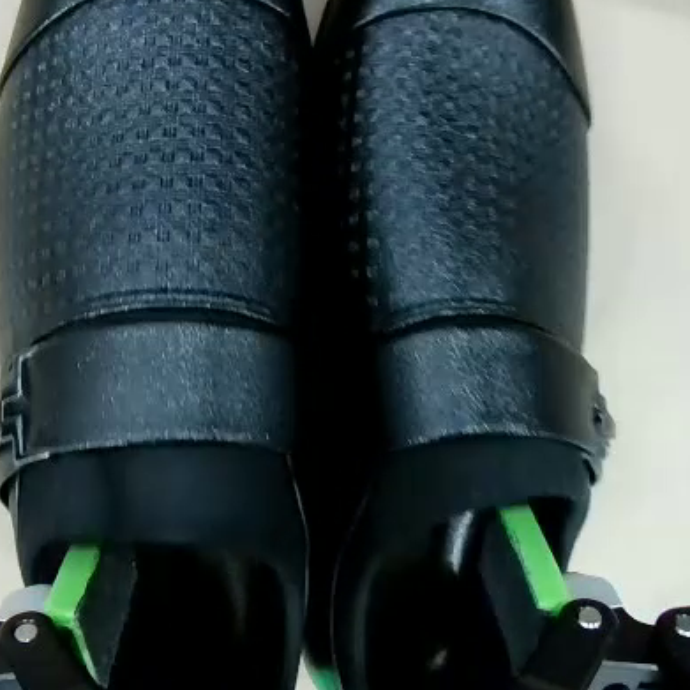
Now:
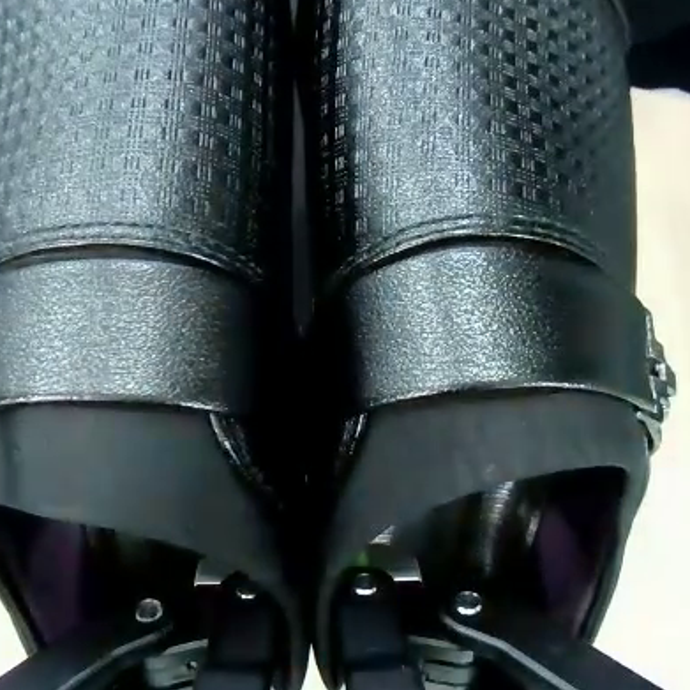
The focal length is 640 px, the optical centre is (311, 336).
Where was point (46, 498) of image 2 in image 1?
moved
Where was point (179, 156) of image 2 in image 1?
moved
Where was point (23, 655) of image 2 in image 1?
out of view
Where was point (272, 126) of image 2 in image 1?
moved
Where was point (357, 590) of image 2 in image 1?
on the gripper
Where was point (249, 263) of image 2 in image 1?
moved
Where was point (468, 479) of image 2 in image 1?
on the gripper
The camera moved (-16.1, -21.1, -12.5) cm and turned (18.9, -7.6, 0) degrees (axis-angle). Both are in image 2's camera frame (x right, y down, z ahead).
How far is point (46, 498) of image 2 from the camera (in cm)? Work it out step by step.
Match in image 1: it moved, so can't triangulate
Depth by eye ≈ 9.1 cm
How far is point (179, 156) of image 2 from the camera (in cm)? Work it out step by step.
Match in image 1: it moved, so can't triangulate
Depth by eye ≈ 10.5 cm
